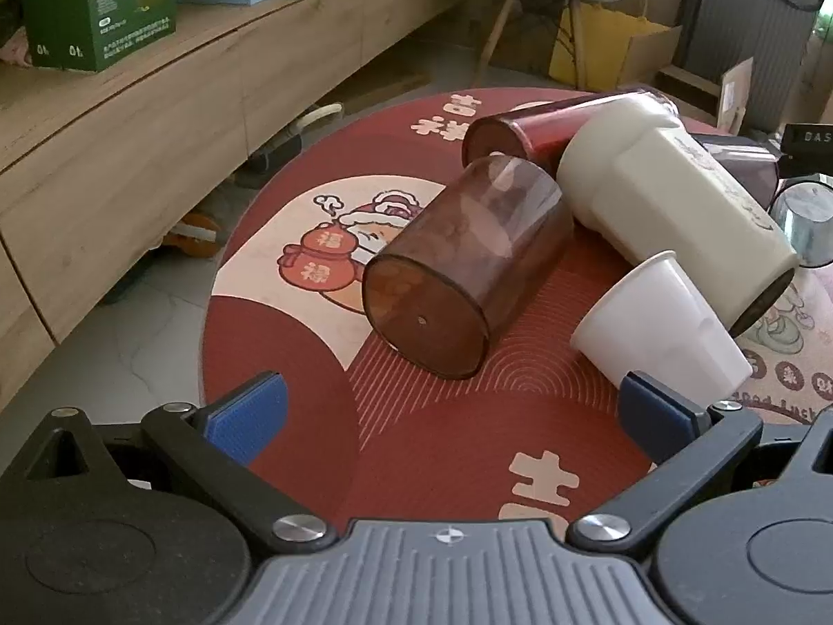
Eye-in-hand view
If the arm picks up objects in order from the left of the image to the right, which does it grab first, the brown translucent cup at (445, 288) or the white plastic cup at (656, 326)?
The brown translucent cup.

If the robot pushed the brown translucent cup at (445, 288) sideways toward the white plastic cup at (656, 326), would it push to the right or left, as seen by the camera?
Right.

